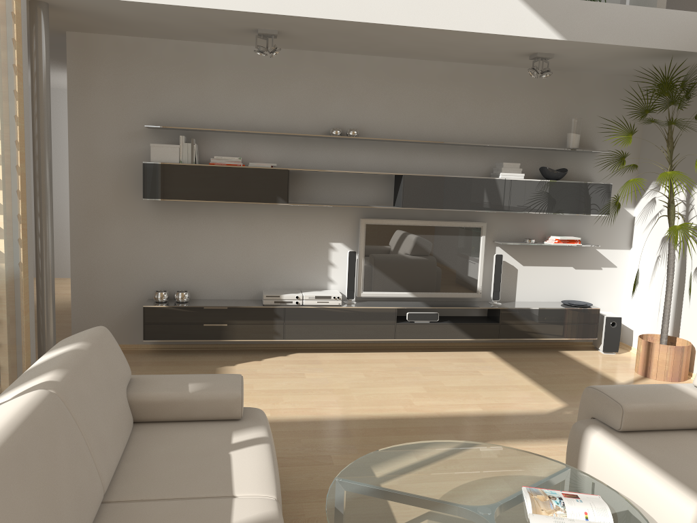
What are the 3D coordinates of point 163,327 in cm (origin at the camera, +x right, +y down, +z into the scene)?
(-158, 57, 514)

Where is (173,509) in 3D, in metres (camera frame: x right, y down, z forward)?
(-0.60, 0.85, 2.08)

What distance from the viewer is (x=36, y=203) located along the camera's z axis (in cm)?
428

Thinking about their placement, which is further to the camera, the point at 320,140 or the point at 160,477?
the point at 320,140

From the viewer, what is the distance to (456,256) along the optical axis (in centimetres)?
573

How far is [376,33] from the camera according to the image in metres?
4.60

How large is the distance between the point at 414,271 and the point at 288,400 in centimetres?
194

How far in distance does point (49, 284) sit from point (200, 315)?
124 centimetres

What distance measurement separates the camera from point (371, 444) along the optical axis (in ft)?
12.0

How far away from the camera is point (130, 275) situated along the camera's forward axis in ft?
17.5

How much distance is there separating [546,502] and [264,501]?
105cm

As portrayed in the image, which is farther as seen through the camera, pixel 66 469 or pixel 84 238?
pixel 84 238

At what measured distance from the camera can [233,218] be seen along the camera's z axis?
5415 mm

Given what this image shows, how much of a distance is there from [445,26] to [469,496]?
132 inches

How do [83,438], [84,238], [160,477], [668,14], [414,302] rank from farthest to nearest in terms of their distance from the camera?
1. [414,302]
2. [84,238]
3. [668,14]
4. [160,477]
5. [83,438]

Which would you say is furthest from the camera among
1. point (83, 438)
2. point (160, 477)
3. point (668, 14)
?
point (668, 14)

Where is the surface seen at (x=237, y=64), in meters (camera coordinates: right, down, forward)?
(-0.97, -1.71, 5.24)

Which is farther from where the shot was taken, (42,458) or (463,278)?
(463,278)

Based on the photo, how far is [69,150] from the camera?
16.7 feet

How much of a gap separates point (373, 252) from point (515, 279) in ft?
4.91

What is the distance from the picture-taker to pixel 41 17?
4.12m

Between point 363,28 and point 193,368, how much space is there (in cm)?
298

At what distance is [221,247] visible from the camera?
17.8ft
